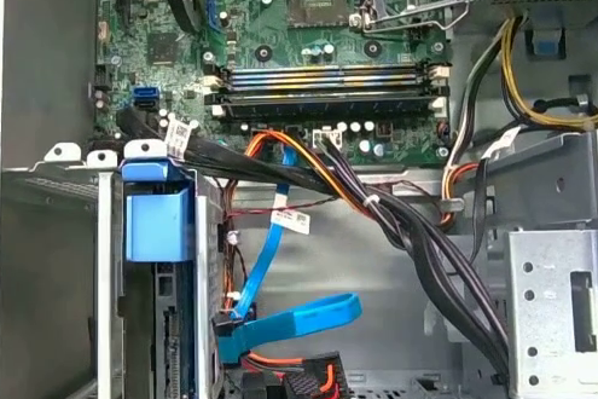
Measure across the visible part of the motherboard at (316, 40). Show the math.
Physical span ≈ 24.2 cm
Edges: (98, 40), (446, 40)
Span in pixels = 446 − 98 = 348 px
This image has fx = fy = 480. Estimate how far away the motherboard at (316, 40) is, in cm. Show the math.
Distance = focal length × physical span / span in pixels = 480 × 24.2 / 348 = 33.4 cm
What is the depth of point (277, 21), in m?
0.334
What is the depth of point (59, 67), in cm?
27.6
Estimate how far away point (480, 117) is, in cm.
32.6
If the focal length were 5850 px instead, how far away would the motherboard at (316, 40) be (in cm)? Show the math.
Distance = focal length × physical span / span in pixels = 5850 × 24.2 / 348 = 406.8 cm
